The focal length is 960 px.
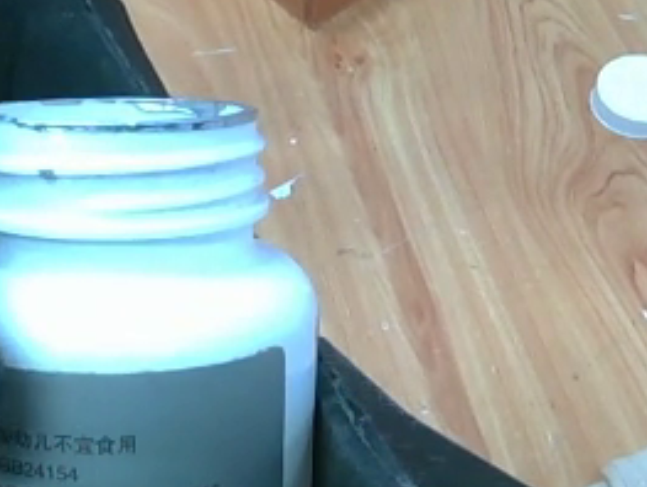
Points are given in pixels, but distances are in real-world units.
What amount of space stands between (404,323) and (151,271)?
0.307m

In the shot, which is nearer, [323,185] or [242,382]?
[242,382]

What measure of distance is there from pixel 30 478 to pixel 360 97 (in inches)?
15.09

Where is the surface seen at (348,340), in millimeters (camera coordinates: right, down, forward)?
(9, 39, 398)

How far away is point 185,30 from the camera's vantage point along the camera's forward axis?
1.616 ft

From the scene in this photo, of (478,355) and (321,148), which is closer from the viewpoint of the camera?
(478,355)

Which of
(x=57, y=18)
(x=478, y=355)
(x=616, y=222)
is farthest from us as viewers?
(x=616, y=222)

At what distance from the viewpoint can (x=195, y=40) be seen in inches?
19.22

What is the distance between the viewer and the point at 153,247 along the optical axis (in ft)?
0.330

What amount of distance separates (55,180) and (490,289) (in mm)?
327

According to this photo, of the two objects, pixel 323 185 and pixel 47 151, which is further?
pixel 323 185

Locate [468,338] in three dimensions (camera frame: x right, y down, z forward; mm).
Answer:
(56, 38, 398)

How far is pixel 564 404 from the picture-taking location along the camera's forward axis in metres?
0.383

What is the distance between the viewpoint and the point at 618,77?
45.5 cm

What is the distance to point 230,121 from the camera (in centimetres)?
10.5

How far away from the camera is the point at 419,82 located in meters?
0.470

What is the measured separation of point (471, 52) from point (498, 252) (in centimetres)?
11.3

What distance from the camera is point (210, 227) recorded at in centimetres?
10.2

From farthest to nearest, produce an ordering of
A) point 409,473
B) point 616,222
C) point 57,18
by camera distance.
1. point 616,222
2. point 57,18
3. point 409,473

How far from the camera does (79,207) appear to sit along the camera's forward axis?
9.8 centimetres

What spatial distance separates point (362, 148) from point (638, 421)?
16.4cm

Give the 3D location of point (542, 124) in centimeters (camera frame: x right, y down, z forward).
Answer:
(9.7, -5.4, 45.5)

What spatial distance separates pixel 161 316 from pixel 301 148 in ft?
1.168
